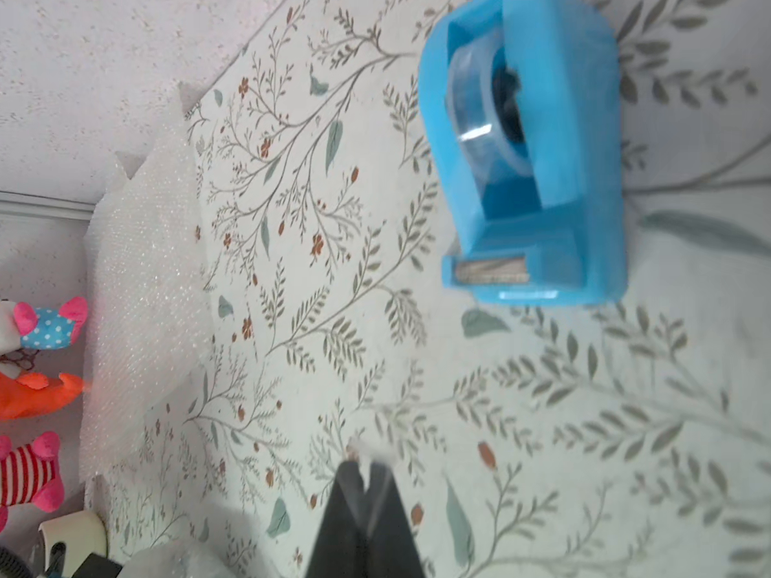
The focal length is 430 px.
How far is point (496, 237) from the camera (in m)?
0.150
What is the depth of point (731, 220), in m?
0.123
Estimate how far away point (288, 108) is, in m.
0.319
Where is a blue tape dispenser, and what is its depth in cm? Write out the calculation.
Location: (518, 84)
Endpoints: (429, 142), (619, 135)
Size in the image = √((619 - 429)² + (142 - 135)²) = 190 px
Actual size ≈ 6.2 cm
Distance = focal length · actual size / size in the image = 430 · 6.2 / 190 = 14.0 cm
